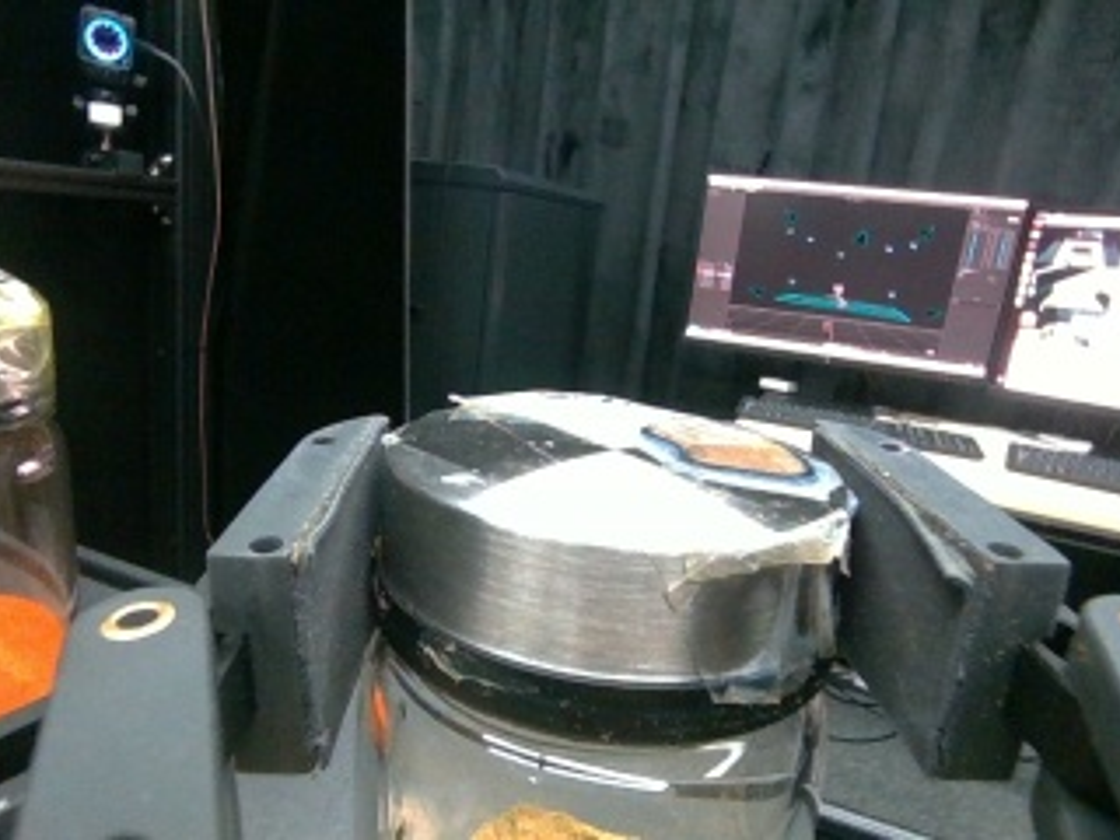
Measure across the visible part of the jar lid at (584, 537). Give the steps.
Physical span ≈ 4.7 cm
Edge pixels: (386, 504), (828, 578)
Span in pixels = sqrt((828 - 386)^2 + (578 - 504)^2) = 448 px
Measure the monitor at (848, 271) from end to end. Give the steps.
Physical span ≈ 67.4 cm
Edge pixels: (702, 254), (1008, 291)
Span in pixels = sqrt((1008 - 702)^2 + (291 - 254)^2) = 308 px
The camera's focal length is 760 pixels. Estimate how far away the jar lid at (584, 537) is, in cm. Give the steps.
Depth = focal length * physical span / span in pixels = 760 * 4.7 / 448 = 8.0 cm
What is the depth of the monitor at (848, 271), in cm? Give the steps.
Depth = focal length * physical span / span in pixels = 760 * 67.4 / 308 = 166.3 cm
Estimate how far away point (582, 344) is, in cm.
221.6
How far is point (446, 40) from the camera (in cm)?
224.1
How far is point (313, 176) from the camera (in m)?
1.227
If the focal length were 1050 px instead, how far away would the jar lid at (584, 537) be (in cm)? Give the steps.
Depth = focal length * physical span / span in pixels = 1050 * 4.7 / 448 = 11.0 cm
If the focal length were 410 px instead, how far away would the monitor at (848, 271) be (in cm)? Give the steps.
Depth = focal length * physical span / span in pixels = 410 * 67.4 / 308 = 89.7 cm
